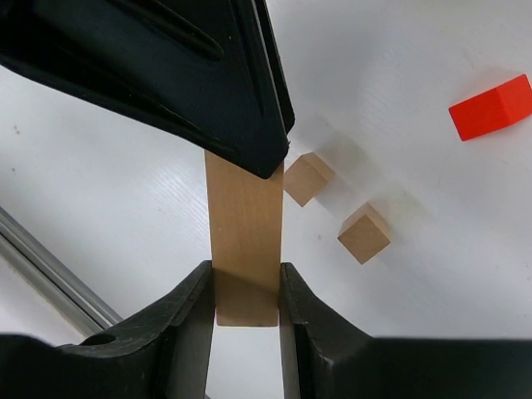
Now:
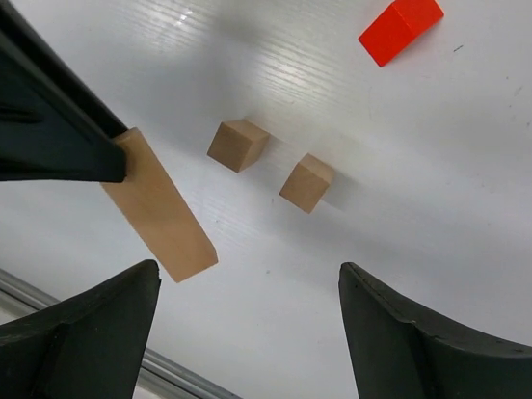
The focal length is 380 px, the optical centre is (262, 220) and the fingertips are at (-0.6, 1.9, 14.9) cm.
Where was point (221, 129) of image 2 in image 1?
[298, 162]
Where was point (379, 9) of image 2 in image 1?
[481, 88]
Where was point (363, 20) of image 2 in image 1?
[461, 94]
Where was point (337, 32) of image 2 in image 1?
[430, 97]
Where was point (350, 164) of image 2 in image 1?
[406, 223]
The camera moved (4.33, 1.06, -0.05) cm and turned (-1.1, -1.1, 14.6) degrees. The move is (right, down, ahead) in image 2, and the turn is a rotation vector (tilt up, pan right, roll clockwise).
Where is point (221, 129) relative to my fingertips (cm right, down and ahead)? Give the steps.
Same point in image 1: (298, 162)
Lens distortion: small
Corrected for the turn = (298, 162) rotated by (1.1, 1.1, -14.6) degrees = (289, 146)
Shift in x = 289 - 221 = 68 px
Pixels from centre = 289 - 262 = 27 px
Depth = (focal length · move right - pixels from centre · move ahead) / shift = (380 · 4.33 - 27 · (-0.05)) / 68 = (1645.4 - (-1.35)) / 68 = 1646.75 / 68 = 24.2 cm
Right of the camera = (x - centre x) · depth / focal length = (221 - 262) · 24.2 / 380 = -2.6 cm
Down from the camera = (y - centre y) · depth / focal length = (129 - 220) · 24.2 / 380 = -5.8 cm
Offset = (right, down, depth) - fingertips = (-2.6, -5.8, 24.2) - (-0.6, 1.9, 14.9) = (-2.0, -7.7, 9.3) cm
Would closing now pinch that exact spot? no
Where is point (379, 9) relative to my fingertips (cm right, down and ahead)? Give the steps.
Same point in image 1: (481, 88)
Lens distortion: small
Corrected for the turn = (481, 88) rotated by (1.1, 1.1, -14.6) degrees = (450, 25)
Shift in x = 450 - 379 = 71 px
Pixels from centre = 450 - 262 = 188 px
Depth = (focal length · move right - pixels from centre · move ahead) / shift = (380 · 4.33 - 188 · (-0.05)) / 71 = (1645.4 - (-9.4)) / 71 = 1654.8 / 71 = 23.3 cm
Right of the camera ≈ 7.3 cm
Down from the camera ≈ -13.1 cm
Offset = (right, down, depth) - fingertips = (7.3, -13.1, 23.3) - (-0.6, 1.9, 14.9) = (7.9, -15.0, 8.4) cm
Would closing now pinch that exact spot? no
